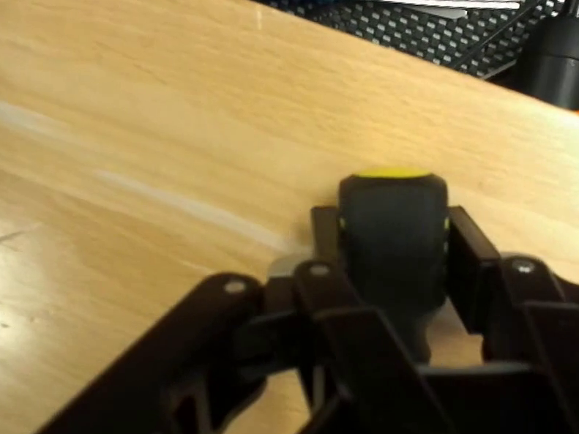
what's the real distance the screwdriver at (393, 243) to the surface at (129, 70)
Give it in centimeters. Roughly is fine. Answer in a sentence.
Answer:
distance from the screwdriver at (393, 243) to the surface at (129, 70) is roughly 11 cm
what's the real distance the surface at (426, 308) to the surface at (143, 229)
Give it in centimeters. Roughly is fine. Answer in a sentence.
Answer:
distance from the surface at (426, 308) to the surface at (143, 229) is roughly 10 cm
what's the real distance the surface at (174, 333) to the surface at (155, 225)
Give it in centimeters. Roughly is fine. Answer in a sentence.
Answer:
distance from the surface at (174, 333) to the surface at (155, 225) is roughly 9 cm
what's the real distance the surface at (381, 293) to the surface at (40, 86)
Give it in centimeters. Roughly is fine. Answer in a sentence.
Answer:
distance from the surface at (381, 293) to the surface at (40, 86) is roughly 14 cm
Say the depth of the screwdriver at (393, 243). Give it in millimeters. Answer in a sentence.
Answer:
The screwdriver at (393, 243) appears at a camera distance of 146 mm.
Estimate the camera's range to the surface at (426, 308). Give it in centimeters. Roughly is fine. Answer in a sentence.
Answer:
In camera coordinates, the surface at (426, 308) has a depth of 15 cm.
